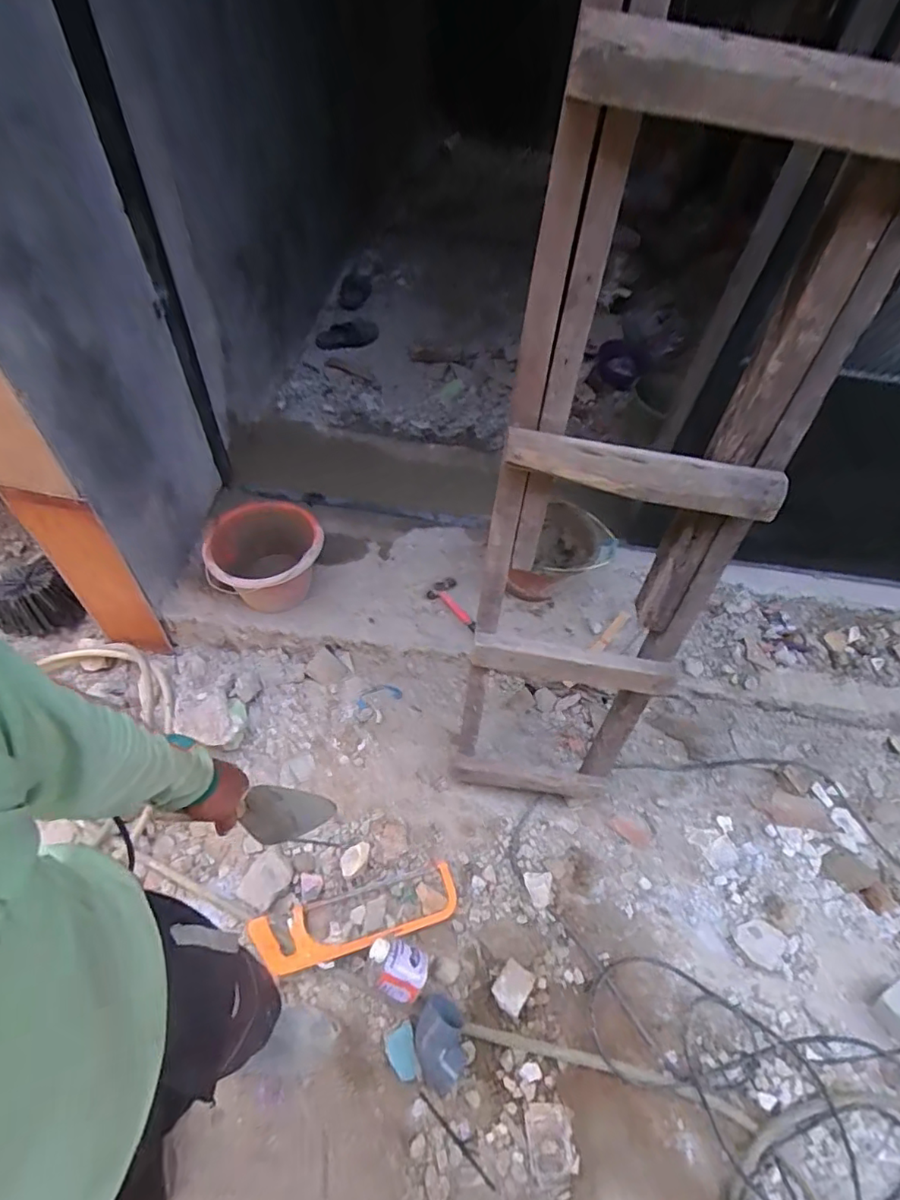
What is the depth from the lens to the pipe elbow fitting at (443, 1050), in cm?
105.7
